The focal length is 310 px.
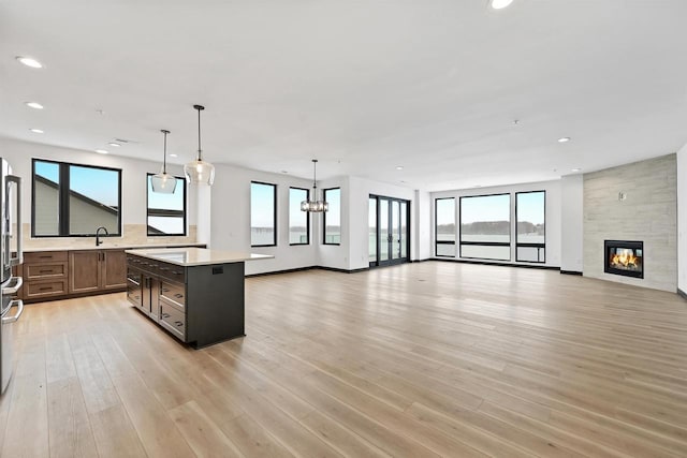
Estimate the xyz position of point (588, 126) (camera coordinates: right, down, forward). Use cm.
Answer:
(358, -150, 446)

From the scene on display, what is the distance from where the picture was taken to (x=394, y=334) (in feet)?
12.1

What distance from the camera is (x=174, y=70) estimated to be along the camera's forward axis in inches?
115

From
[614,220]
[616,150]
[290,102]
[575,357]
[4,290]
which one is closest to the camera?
[4,290]

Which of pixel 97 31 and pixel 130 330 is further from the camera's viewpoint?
pixel 130 330

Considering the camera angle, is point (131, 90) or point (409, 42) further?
point (131, 90)

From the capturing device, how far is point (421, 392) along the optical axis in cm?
240

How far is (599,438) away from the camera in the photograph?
73.5 inches

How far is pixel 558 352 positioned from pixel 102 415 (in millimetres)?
3996

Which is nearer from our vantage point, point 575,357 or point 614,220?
point 575,357

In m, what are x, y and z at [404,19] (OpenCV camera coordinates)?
(0.44, -1.51, 2.21)

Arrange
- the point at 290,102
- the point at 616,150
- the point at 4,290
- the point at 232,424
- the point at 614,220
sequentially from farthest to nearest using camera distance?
the point at 614,220, the point at 616,150, the point at 290,102, the point at 4,290, the point at 232,424

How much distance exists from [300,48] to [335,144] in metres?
2.93

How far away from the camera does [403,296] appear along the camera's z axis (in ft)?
18.9

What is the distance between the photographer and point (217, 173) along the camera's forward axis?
287 inches

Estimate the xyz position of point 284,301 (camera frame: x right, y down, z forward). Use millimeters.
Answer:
(-1013, 1263, 5297)

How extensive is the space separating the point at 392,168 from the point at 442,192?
16.5 feet

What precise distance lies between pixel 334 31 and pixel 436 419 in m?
2.91

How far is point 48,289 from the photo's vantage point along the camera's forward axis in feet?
17.0

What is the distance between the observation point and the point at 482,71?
9.53 feet

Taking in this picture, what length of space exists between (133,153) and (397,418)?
6.76 m

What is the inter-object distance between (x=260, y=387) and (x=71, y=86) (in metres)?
3.66

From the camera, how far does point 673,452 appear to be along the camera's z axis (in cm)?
176
